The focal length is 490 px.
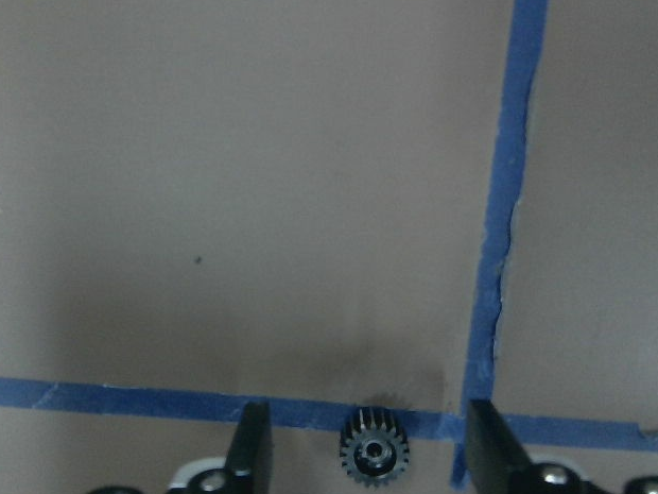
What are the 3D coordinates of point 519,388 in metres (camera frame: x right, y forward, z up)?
(0.062, 0.160, -0.046)

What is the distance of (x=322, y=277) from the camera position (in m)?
0.156

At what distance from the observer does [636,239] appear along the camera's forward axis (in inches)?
6.03

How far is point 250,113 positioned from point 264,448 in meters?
0.097

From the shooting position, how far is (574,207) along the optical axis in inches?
5.98

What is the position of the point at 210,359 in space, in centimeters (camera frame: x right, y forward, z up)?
(-3.8, 16.0, -3.7)

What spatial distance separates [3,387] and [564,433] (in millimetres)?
185

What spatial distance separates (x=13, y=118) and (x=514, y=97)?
152mm

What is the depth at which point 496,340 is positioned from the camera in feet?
0.517

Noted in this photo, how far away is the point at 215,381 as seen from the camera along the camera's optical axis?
6.33 inches

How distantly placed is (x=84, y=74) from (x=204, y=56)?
0.121ft

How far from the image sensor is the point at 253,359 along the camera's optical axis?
6.28 inches

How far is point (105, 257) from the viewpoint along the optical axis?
0.155 metres

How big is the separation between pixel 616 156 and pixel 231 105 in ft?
0.386

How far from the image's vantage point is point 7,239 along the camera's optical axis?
0.509 feet

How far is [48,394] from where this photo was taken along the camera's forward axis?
162 millimetres

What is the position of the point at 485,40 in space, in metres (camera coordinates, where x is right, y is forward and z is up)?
(0.046, 0.146, 0.061)

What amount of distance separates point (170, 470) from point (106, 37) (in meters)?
0.139
